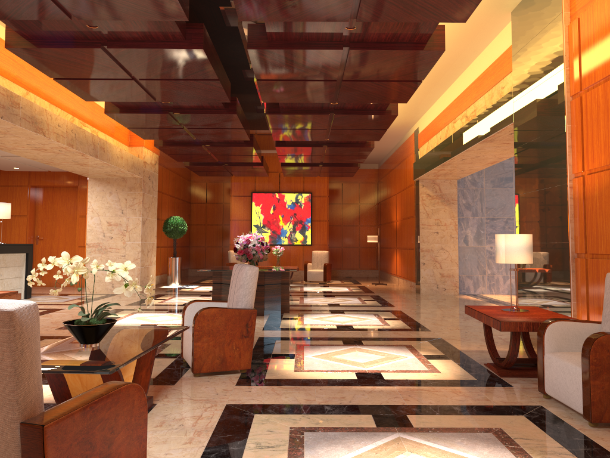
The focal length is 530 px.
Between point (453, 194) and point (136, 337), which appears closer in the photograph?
point (136, 337)

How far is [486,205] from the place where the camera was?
41.9ft

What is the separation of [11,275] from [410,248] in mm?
9078

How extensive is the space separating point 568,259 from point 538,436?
260 cm

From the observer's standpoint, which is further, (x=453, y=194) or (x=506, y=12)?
(x=453, y=194)

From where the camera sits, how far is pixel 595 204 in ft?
16.2

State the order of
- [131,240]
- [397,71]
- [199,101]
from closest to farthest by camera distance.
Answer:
[397,71] < [199,101] < [131,240]

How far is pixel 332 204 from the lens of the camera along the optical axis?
19535 millimetres

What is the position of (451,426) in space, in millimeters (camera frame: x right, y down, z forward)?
(939, 1403, 3388)

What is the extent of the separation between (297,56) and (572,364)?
4116mm

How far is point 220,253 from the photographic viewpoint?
63.7 ft

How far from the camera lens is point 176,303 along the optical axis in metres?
10.3

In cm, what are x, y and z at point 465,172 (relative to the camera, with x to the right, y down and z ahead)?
(348, -76, 1145)

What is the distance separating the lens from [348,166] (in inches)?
567

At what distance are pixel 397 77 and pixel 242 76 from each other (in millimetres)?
3689

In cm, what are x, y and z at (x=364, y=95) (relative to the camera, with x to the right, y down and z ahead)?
(84, -160, 750)

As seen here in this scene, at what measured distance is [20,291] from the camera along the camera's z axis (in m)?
10.8

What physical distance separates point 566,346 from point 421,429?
144 centimetres

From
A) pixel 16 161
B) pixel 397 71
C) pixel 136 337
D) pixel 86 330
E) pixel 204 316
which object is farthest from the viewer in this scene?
pixel 16 161

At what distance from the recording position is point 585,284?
5.11 meters

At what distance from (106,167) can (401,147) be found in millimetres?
7978

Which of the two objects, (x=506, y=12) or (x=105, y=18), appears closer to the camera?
(x=105, y=18)

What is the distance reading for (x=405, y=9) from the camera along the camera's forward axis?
15.6 ft
